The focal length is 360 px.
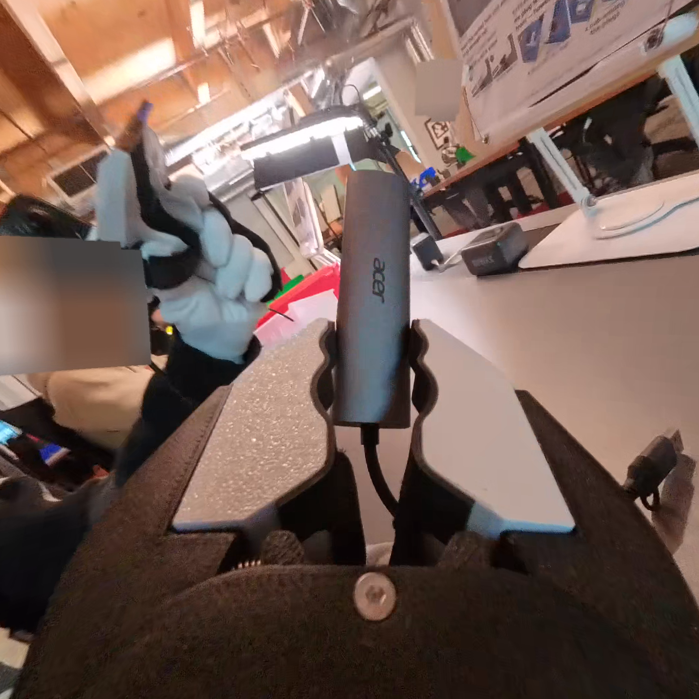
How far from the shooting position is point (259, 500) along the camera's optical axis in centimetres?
6.8

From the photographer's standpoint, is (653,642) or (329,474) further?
(329,474)

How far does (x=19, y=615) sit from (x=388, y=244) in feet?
1.431

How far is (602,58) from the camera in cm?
28.9

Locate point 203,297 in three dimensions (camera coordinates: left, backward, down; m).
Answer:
(0.108, -0.279, -0.038)

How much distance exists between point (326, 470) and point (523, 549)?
0.123 ft

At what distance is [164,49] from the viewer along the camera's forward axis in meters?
4.133

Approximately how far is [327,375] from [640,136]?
2493 mm

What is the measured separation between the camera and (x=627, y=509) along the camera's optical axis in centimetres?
6.2

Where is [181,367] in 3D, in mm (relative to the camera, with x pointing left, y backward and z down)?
(146, -328, 16)

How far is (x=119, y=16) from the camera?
340.2cm

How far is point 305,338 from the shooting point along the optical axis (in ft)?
0.377

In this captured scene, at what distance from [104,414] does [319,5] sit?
5.729 metres

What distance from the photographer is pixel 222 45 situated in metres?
3.772

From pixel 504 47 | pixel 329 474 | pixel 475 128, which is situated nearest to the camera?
pixel 329 474

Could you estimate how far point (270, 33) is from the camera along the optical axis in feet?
15.058

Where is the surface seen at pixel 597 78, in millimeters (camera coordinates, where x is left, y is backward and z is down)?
(-210, -291, -229)

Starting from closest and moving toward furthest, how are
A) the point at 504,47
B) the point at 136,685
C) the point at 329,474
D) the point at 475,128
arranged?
1. the point at 136,685
2. the point at 329,474
3. the point at 504,47
4. the point at 475,128

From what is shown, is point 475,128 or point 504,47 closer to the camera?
point 504,47

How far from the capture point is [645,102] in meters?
1.341

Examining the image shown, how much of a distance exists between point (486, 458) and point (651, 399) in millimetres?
202

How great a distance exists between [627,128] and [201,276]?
239.7 cm
